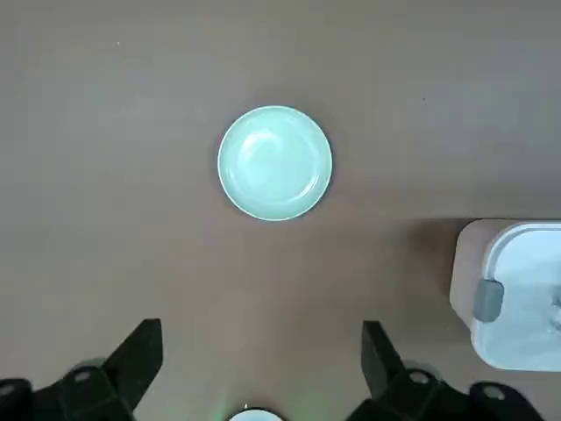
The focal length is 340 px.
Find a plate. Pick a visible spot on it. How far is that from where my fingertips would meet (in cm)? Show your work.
Where the fingertips would meet: pixel (264, 325), depth ≈ 15.6 cm
Plate: pixel (273, 163), depth ≈ 60.9 cm
Ahead = object depth − fingertip depth = 60.9 − 15.6 = 45.3 cm
Right of the fingertips ≈ -0.6 cm
Down from the fingertips ≈ -14.3 cm
Straight-line distance = √(ahead² + right² + down²) = √(45.3² + (-0.6)² + (-14.3)²) = 47.5 cm
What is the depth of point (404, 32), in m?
0.574
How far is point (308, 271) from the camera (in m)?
0.658
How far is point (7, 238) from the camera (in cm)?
64.5
